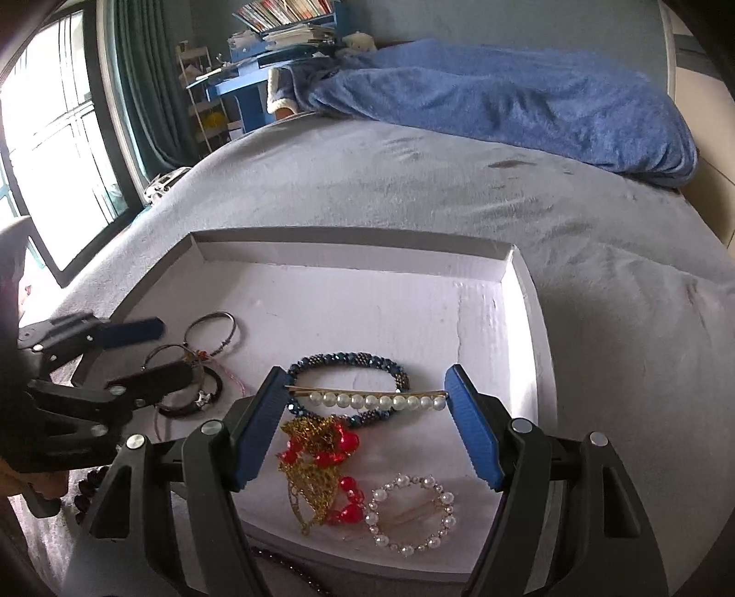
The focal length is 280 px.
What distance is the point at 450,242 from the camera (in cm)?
18.3

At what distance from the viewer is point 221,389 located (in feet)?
0.502

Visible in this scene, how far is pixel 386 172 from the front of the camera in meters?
0.375

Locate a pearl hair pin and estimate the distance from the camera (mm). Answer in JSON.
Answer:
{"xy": [367, 399], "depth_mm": 108}

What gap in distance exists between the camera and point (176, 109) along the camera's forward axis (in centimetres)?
125.4

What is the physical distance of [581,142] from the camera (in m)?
0.473

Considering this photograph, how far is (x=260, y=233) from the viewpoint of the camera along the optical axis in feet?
0.719

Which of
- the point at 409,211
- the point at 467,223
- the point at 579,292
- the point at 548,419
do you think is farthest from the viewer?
the point at 409,211

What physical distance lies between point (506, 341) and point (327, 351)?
110 millimetres

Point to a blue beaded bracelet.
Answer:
[349, 362]

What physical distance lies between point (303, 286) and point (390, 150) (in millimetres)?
367

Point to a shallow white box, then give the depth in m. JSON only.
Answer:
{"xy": [349, 271], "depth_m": 0.216}

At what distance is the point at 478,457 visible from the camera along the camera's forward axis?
0.069m

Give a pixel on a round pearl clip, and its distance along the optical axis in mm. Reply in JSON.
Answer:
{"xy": [413, 514], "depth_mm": 96}

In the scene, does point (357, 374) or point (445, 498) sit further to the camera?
point (357, 374)

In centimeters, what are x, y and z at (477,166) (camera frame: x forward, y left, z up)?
(37.9, -17.8, 21.1)

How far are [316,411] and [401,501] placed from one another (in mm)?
64

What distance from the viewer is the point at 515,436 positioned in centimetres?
6.4

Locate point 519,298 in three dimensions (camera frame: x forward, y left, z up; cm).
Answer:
(15.0, -9.3, 0.2)

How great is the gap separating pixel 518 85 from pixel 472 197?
60.7cm

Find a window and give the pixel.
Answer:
(47, 137)

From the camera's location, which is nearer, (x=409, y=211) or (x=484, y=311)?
(x=484, y=311)
